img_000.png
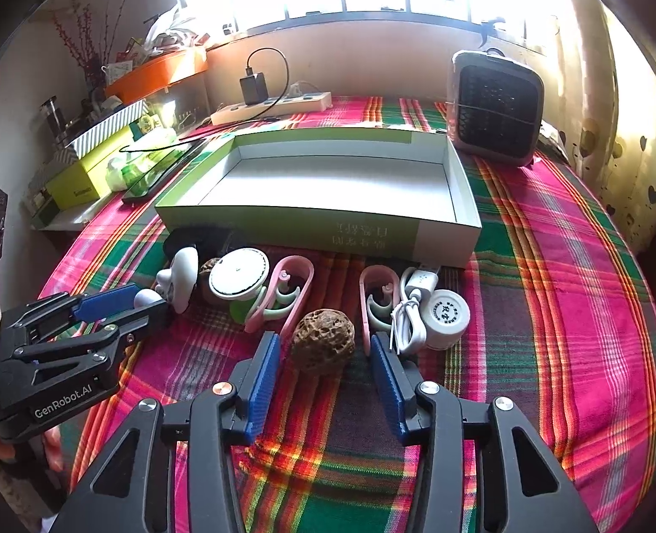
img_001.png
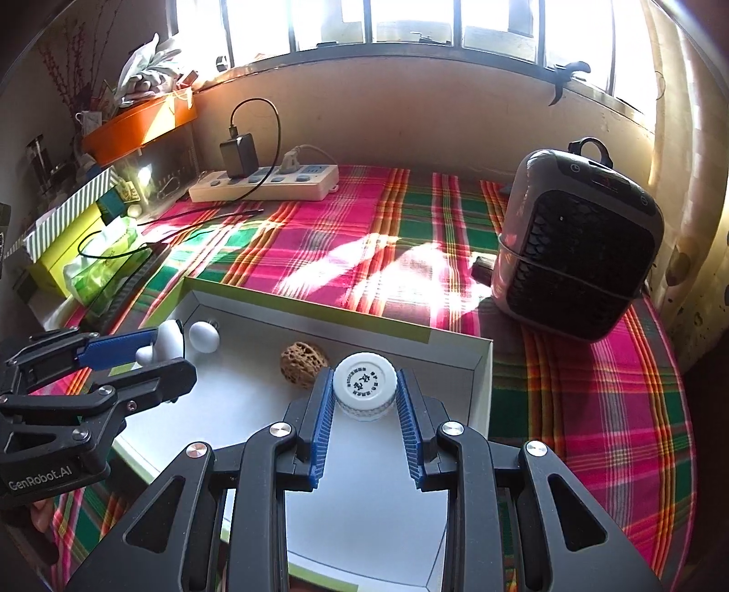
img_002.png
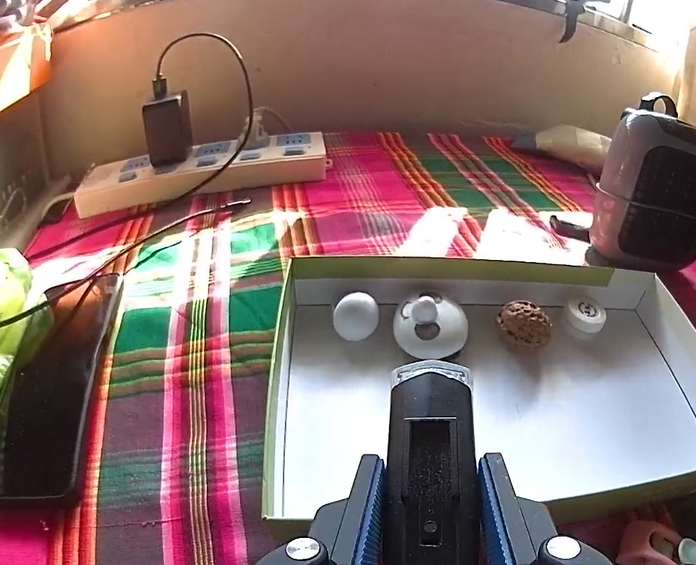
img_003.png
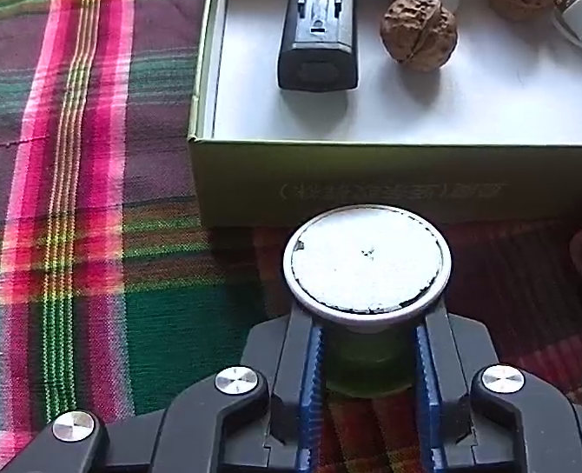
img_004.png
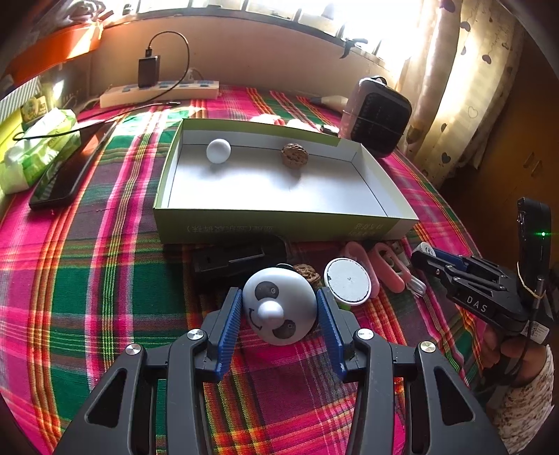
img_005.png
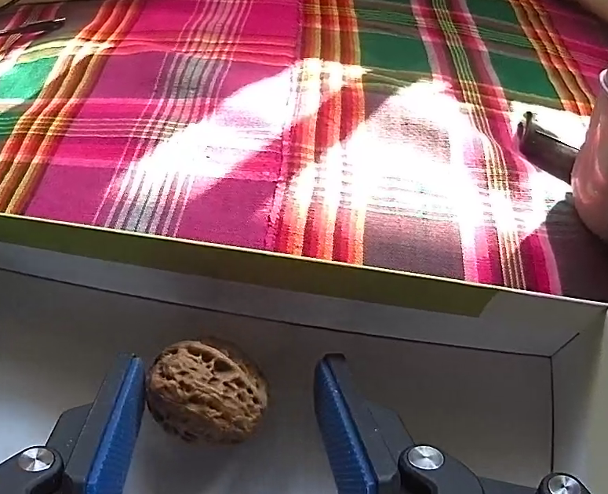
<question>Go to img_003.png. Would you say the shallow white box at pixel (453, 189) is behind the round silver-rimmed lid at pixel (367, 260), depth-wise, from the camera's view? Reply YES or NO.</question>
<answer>YES.</answer>
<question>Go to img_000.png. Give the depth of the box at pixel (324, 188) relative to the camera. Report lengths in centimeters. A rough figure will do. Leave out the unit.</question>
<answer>22</answer>
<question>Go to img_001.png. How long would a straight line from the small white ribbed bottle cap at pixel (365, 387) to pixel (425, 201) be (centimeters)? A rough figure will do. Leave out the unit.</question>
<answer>29</answer>
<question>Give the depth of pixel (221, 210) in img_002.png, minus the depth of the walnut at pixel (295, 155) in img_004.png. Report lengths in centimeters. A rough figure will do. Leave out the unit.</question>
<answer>13</answer>
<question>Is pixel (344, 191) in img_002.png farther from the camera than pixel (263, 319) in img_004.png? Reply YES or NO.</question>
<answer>YES.</answer>
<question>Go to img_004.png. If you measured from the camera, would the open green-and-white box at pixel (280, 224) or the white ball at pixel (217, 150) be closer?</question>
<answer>open green-and-white box</answer>
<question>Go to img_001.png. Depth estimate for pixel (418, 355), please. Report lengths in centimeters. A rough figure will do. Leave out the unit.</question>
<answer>18</answer>
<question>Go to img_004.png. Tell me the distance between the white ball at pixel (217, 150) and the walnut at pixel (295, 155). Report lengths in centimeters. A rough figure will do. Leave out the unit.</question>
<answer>8</answer>
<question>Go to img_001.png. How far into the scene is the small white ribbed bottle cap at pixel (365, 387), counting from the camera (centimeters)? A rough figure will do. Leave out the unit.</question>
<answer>11</answer>
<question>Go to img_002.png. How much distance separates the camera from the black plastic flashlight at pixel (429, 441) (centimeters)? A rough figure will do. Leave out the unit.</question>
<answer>11</answer>
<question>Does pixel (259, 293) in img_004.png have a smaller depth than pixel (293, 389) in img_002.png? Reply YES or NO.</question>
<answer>YES.</answer>
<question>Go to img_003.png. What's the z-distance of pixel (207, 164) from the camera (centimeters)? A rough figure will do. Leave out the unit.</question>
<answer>12</answer>
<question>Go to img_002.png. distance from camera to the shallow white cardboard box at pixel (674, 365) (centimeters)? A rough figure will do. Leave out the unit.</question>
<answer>21</answer>
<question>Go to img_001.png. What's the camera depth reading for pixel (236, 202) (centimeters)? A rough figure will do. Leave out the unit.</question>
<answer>37</answer>
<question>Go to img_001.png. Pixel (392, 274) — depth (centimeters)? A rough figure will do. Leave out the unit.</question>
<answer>24</answer>
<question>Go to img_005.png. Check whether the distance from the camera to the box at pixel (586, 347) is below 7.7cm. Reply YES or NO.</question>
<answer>NO.</answer>
